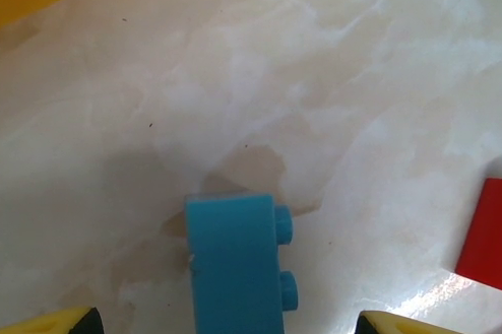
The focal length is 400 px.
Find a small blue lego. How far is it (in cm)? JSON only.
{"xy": [243, 293], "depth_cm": 8.5}
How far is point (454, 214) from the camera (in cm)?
12.3
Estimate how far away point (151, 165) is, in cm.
11.5
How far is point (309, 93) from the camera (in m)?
0.118
